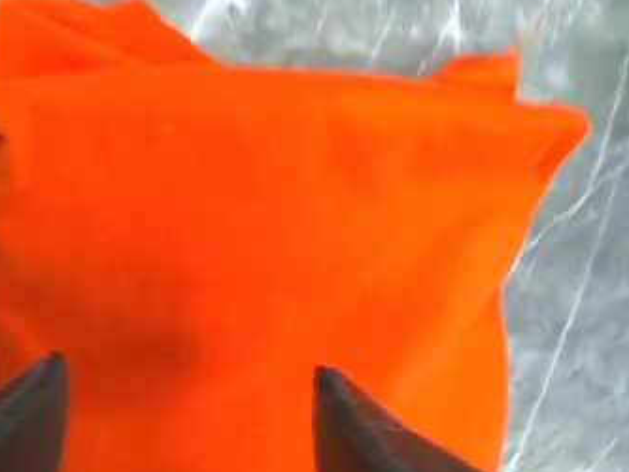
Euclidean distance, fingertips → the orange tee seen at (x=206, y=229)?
8.0 centimetres
